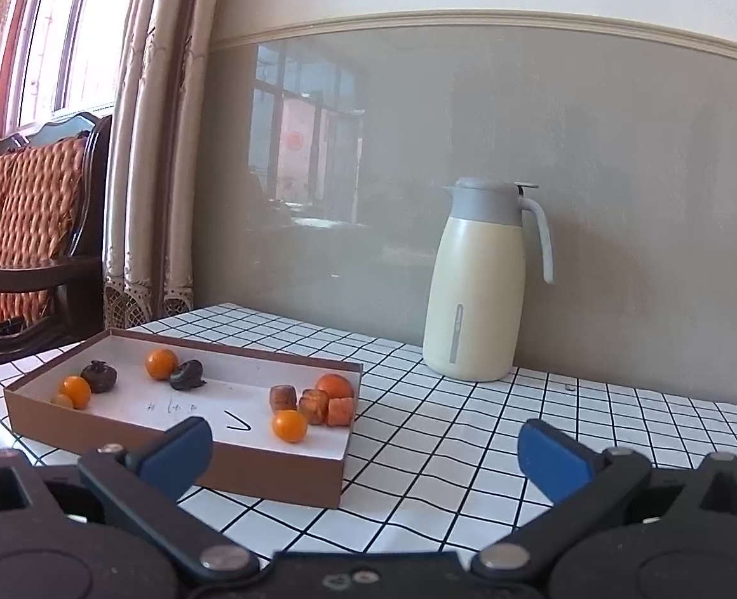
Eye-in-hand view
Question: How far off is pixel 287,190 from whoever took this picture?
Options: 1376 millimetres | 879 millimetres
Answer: 879 millimetres

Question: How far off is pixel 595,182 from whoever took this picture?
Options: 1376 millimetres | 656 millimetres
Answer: 656 millimetres

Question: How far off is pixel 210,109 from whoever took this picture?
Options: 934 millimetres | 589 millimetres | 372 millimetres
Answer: 934 millimetres

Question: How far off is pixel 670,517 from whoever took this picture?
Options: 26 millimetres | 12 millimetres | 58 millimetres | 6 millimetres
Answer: 58 millimetres

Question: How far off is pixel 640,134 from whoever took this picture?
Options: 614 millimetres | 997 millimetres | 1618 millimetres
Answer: 614 millimetres

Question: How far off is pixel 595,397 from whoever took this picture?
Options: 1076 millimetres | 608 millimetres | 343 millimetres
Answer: 608 millimetres

